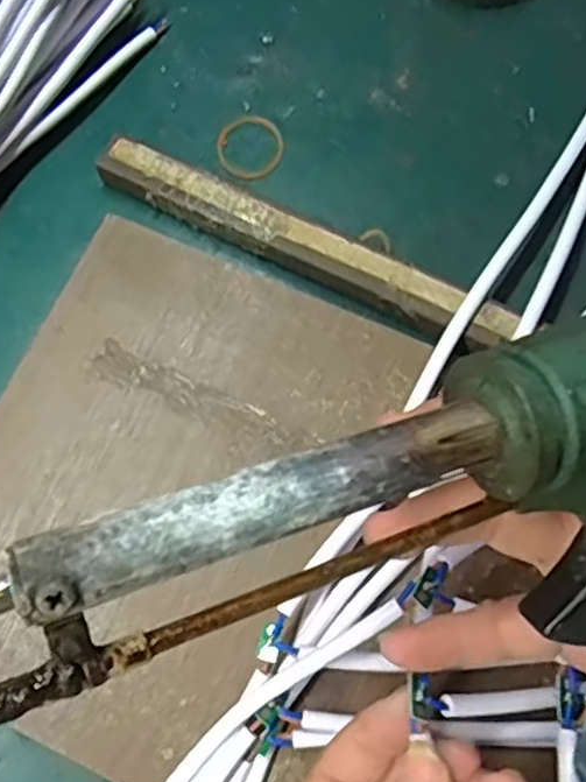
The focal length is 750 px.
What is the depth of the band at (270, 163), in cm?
34.5
